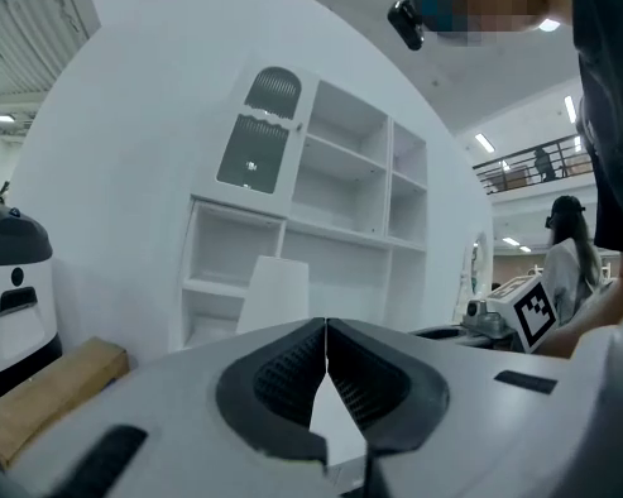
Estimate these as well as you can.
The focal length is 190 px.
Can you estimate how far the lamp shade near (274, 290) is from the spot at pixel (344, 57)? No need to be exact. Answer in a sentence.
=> In the real scene, the spot at pixel (344, 57) and the lamp shade near (274, 290) are separated by 152cm, point to point.
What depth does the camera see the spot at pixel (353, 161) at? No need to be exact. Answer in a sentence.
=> From the viewpoint of this photo, the spot at pixel (353, 161) is 73cm away.
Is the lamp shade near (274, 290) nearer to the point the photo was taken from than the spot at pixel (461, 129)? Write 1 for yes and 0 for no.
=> 1
